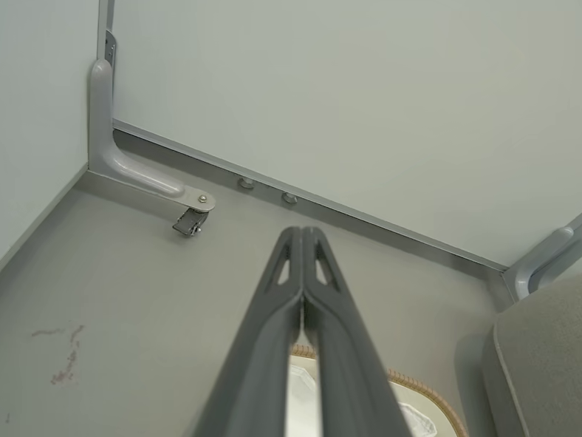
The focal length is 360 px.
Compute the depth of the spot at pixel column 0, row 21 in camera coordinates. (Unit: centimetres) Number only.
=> 28.4
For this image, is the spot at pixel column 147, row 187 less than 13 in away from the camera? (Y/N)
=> N
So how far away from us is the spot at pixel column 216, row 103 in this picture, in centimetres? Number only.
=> 63.3
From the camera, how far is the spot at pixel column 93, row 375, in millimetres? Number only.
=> 453
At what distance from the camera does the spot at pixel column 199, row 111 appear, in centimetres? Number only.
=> 64.7
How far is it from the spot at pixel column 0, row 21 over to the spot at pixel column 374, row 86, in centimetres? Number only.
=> 49.3
